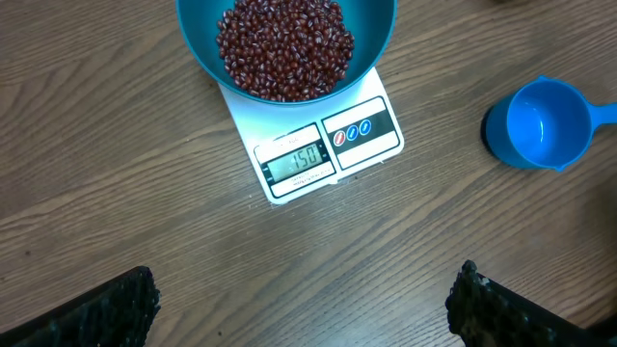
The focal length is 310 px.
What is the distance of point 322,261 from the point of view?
0.328 meters

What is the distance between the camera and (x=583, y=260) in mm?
345

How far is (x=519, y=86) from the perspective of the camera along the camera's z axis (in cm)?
35.2

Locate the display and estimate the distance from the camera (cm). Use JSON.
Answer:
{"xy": [295, 160], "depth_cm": 31.5}

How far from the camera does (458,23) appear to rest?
13.85 inches

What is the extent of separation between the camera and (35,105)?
1.050ft

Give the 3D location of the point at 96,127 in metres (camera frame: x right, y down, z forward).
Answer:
(-0.221, -0.049, 0.322)

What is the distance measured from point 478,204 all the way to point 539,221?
7.3cm

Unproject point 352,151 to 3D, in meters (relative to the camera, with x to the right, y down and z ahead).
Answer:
(0.044, -0.023, 0.320)

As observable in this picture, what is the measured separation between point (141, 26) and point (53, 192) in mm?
195

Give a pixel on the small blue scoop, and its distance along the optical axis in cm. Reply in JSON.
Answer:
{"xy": [538, 124], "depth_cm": 34.9}

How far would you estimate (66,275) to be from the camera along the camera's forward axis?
1.026 ft

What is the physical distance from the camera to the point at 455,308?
9.8 cm

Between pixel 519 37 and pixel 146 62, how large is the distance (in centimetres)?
41.6

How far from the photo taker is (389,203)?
0.336 meters

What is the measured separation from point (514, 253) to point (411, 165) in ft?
0.492

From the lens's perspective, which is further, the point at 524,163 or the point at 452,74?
the point at 452,74

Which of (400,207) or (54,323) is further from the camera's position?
(400,207)

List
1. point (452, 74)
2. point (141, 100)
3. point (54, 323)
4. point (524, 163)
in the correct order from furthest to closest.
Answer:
point (452, 74) → point (141, 100) → point (524, 163) → point (54, 323)
